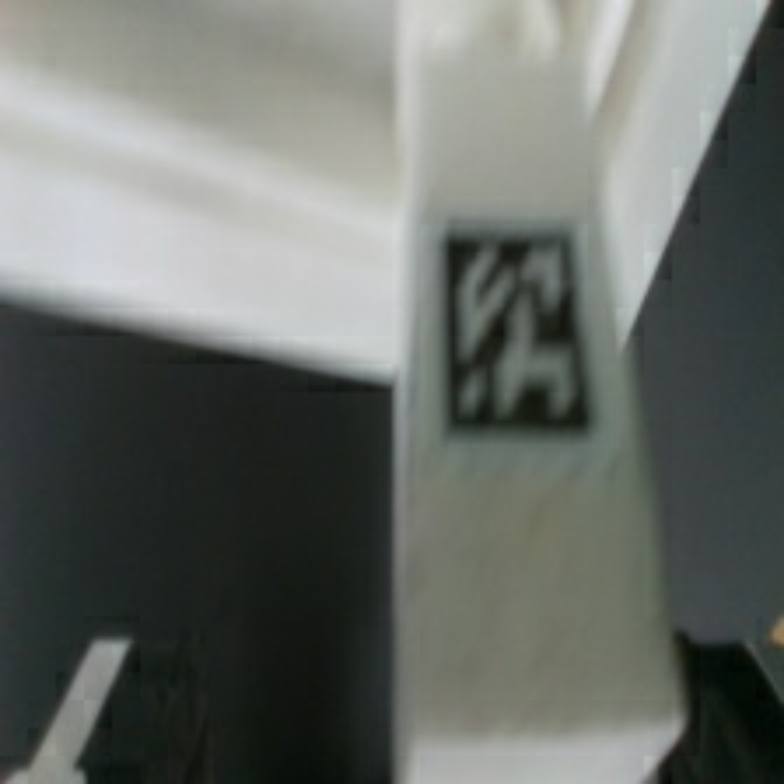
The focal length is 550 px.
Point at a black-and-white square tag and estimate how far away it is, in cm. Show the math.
Pixel: (512, 323)
Edges: (450, 333), (579, 328)
Size in pixels = √((579 − 450)² + (333 − 328)²) = 129 px
True size ≈ 1.9 cm
Depth = focal length × true size ÷ size in pixels = 550 × 1.9 ÷ 129 = 8.1 cm
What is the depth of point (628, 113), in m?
0.119
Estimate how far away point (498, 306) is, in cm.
8.1
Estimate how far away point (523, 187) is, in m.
0.089
